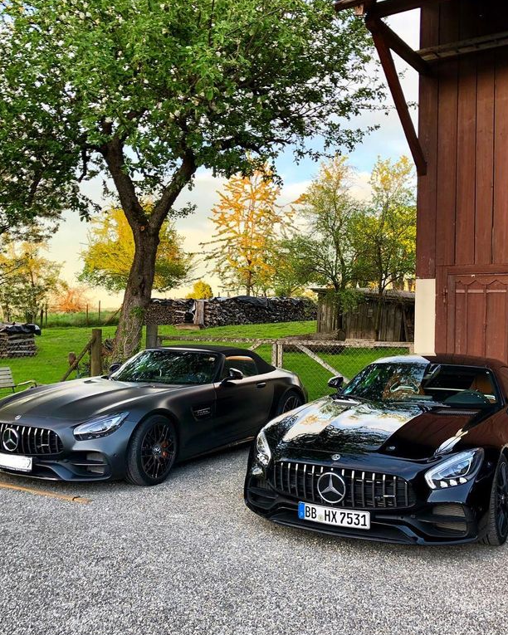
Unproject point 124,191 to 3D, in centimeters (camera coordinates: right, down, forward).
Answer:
(-280, -273, 1296)

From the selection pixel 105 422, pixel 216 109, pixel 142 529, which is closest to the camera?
pixel 142 529

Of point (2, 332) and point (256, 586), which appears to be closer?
point (256, 586)

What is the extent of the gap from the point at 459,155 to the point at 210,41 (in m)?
4.80

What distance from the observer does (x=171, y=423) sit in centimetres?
605

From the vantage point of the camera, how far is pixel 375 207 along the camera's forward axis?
19956 millimetres

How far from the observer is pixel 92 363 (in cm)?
1105

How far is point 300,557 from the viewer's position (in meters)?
3.99

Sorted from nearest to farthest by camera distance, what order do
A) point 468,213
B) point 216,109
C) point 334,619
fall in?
point 334,619, point 468,213, point 216,109

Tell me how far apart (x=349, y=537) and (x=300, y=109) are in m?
11.8

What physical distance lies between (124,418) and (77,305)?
38.6m

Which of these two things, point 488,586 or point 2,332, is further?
point 2,332

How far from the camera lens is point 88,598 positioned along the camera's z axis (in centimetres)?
340

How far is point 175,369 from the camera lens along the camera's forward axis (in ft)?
22.9

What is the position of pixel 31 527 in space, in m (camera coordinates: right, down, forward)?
(-1.74, 1.65, 4.62)

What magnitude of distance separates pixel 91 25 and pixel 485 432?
996 cm

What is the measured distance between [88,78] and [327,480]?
8.08m

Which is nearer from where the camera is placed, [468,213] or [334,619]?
[334,619]

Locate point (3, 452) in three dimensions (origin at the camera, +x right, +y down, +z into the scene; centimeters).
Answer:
(-243, 132, 576)

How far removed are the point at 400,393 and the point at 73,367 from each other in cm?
756

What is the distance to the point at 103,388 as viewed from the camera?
637cm

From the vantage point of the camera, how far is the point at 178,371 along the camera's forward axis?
6946mm

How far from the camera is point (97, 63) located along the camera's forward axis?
9422mm
